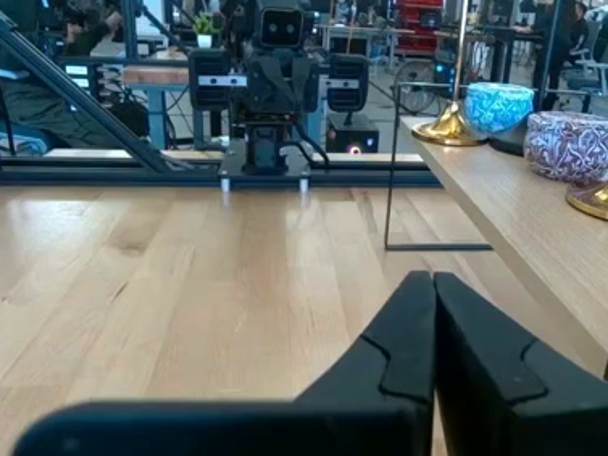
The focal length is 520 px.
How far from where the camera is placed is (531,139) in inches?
13.02

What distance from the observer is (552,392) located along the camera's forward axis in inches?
2.28

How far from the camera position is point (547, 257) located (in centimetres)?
22.0

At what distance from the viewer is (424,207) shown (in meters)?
0.690

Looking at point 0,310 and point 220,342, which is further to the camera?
point 0,310

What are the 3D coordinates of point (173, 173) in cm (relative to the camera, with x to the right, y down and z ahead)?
(-17.4, -7.5, 74.7)

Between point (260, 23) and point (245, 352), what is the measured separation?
335 mm

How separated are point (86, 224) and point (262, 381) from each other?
0.348m

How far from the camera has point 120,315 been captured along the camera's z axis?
0.454 m

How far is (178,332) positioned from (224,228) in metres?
0.206

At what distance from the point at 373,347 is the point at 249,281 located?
17.27 inches

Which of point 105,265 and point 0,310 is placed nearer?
point 0,310

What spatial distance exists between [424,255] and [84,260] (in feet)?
1.114

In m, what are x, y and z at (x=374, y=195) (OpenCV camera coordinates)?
(0.101, -0.045, 0.729)

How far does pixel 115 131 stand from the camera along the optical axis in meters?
0.725

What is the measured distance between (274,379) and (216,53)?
0.360 meters

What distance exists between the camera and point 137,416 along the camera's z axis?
0.121 feet

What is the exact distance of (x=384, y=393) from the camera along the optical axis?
60mm

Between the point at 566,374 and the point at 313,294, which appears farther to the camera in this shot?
the point at 313,294

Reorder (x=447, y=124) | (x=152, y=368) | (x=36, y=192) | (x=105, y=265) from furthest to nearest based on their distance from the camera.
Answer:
(x=36, y=192) → (x=105, y=265) → (x=447, y=124) → (x=152, y=368)

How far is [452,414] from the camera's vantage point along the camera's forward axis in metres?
0.085

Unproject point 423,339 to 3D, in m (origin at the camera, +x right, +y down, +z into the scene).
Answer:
(0.017, 0.016, 0.074)

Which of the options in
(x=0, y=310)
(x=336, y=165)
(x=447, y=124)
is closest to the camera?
(x=447, y=124)
